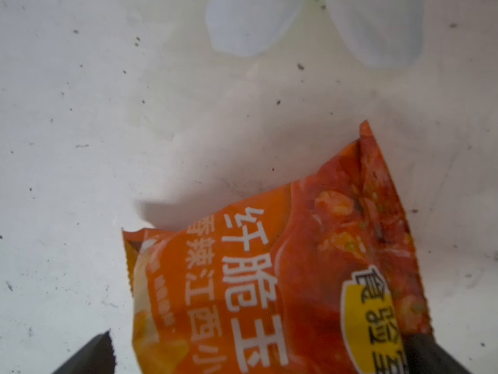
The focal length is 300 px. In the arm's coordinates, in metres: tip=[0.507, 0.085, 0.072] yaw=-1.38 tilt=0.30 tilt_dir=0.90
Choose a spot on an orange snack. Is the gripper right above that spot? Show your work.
Orange snack: at (270, 290)
Spot straight below the gripper: (255, 351)
Offset right in the image ≈ 0.005 m
Offset up in the image ≈ 0.021 m
Image right, in the arm's axes = (cos(yaw), sin(yaw)) = (cos(-1.38), sin(-1.38)) = (0.190, -0.982)
Image up, in the arm's axes = (-sin(yaw), cos(yaw)) = (0.982, 0.190)
Move = offset right · image right + offset up · image up = 0.005 · (0.190, -0.982) + 0.021 · (0.982, 0.190) = (0.022, -0.001) m
Target = tip + move = (0.507, 0.085) + (0.022, -0.001) = (0.529, 0.084) m
Distance to move = √(0.022² + (-0.001)²) = 0.022 m
Lined up (within 0.02 m)? 0.022 ≥ 0.02, so no
